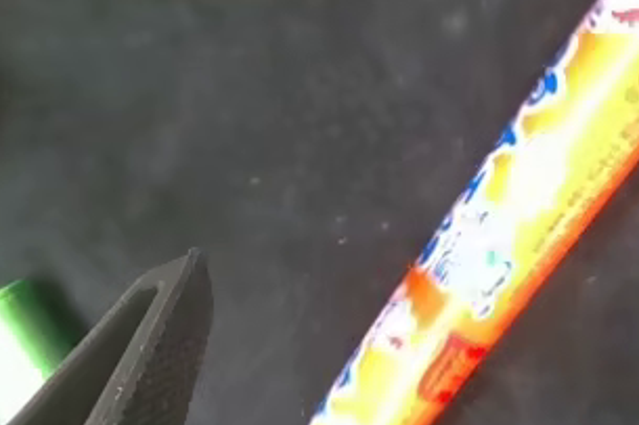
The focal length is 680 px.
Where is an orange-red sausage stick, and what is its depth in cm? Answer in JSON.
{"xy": [617, 82], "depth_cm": 13.9}
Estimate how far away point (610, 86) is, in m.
0.140
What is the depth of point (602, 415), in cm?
20.4
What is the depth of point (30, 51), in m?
0.177
